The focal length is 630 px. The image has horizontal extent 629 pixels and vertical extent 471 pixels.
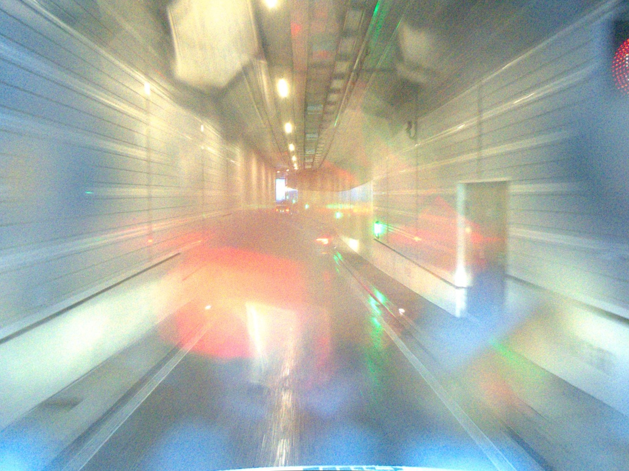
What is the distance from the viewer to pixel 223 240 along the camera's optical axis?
17565 mm

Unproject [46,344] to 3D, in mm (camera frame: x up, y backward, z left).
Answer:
(-873, -5374, 2261)

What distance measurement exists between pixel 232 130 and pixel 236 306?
943cm

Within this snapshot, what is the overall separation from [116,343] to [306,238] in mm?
15648

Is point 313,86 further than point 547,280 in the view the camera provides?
Yes

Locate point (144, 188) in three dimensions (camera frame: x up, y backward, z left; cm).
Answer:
(62, -877, 235)

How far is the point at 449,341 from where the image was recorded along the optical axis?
8535mm

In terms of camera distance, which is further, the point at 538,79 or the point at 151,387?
the point at 538,79

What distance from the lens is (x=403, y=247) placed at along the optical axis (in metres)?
16.7

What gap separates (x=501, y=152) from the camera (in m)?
8.45

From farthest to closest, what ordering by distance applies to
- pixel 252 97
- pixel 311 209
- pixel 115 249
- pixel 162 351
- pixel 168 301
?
pixel 311 209
pixel 252 97
pixel 168 301
pixel 162 351
pixel 115 249

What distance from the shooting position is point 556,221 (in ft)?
22.0

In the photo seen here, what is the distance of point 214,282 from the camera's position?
15.7 metres

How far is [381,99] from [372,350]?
1074 centimetres

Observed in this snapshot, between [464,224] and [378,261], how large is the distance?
11631 millimetres

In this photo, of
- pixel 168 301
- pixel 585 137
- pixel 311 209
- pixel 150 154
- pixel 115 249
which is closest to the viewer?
pixel 585 137

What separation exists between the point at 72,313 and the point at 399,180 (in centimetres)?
1235

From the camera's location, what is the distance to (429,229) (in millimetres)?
13126

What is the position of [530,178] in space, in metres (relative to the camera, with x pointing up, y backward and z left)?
(0.64, -7.44, -2.54)

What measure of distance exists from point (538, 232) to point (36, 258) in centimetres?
521

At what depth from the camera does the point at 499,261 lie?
8.84 meters

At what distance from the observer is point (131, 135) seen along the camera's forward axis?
8153 millimetres

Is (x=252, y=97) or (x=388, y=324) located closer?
(x=388, y=324)
